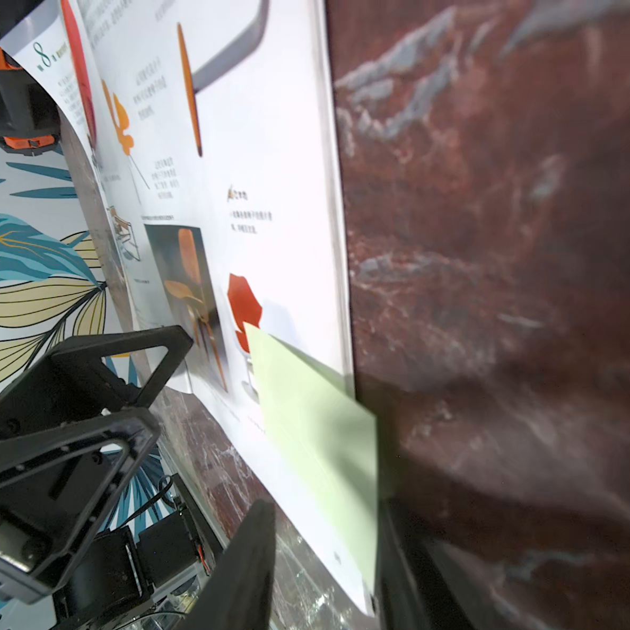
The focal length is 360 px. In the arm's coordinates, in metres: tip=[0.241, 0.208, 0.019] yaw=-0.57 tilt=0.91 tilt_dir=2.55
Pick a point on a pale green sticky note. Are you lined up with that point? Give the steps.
Pale green sticky note: pixel (319, 427)
Where the gripper would land if it went straight down: (361, 490)
Error right in the picture ≈ -0.019 m
Error up in the picture ≈ 0.008 m
Picture right, in the arm's axes = (cos(yaw), sin(yaw)) = (cos(-0.57), sin(-0.57)) = (0.842, -0.540)
Picture up, in the arm's axes = (-sin(yaw), cos(yaw)) = (0.540, 0.842)
Move = error right × picture right + error up × picture up = -0.019 × (0.842, -0.540) + 0.008 × (0.540, 0.842) = (-0.012, 0.017) m
New position = tip + move = (0.241, 0.208) + (-0.012, 0.017) = (0.229, 0.225) m
Length of the move = √((-0.012)² + 0.017²) = 0.021 m
Lined up (within 0.02 m)? 0.021 ≥ 0.02, so no
